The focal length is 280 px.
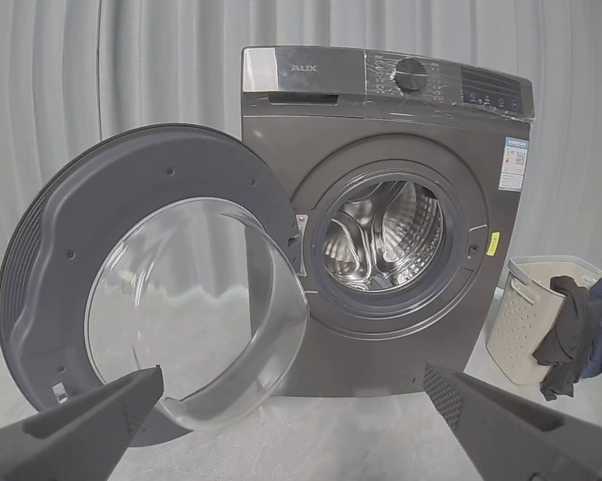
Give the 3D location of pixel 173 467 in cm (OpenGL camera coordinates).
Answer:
(-28.6, -53.2, -50.1)

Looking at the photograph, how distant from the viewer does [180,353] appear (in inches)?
13.90

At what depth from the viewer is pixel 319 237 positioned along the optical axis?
21.72 inches

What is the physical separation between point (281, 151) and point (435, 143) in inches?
11.43

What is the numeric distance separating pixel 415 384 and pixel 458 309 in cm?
26.0

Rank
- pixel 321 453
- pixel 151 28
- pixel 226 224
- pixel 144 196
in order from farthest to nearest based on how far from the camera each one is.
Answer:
pixel 151 28, pixel 321 453, pixel 226 224, pixel 144 196

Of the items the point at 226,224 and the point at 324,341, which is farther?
the point at 324,341

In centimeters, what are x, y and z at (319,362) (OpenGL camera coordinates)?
(4.8, -30.4, -66.5)

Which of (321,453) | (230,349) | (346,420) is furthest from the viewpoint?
(346,420)

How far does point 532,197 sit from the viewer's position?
113.2 centimetres

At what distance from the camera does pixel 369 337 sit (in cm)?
63.7

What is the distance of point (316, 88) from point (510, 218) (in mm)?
497

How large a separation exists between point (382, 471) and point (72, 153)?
145.6 centimetres

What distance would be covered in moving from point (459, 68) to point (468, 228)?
1.064 feet

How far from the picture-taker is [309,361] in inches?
26.07

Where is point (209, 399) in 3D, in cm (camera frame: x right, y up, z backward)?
(-13.7, -24.4, -38.1)

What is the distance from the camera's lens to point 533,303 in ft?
2.175

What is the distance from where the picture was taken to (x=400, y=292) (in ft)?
2.162

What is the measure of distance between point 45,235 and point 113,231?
2.53 inches

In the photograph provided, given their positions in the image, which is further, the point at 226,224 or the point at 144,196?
the point at 226,224

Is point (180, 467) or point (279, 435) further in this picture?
point (279, 435)

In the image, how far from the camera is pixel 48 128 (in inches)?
32.94

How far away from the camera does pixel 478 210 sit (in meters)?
0.535
